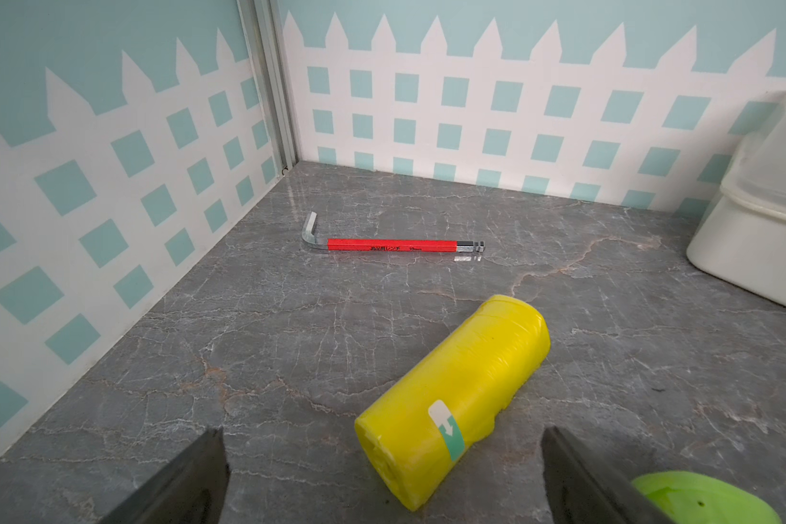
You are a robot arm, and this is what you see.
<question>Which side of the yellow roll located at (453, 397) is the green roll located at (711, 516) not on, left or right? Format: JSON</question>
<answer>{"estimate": "left"}</answer>
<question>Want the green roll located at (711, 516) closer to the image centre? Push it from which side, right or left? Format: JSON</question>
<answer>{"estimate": "right"}</answer>
